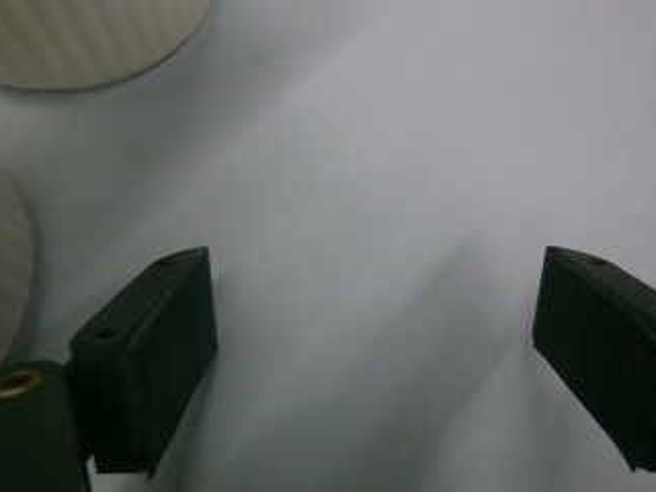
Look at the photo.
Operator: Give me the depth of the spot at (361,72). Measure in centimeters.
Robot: Roughly 13.7 cm.
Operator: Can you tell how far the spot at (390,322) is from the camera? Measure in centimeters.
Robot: Roughly 11.2 cm from the viewpoint.
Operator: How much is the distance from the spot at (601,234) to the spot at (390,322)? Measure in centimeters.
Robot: Roughly 6.9 cm in a straight line.
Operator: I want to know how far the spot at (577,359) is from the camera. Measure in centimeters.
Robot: That's 8.2 cm.
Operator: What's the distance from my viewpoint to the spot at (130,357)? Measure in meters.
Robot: I'd say 0.060 m.
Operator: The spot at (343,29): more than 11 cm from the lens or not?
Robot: Yes.
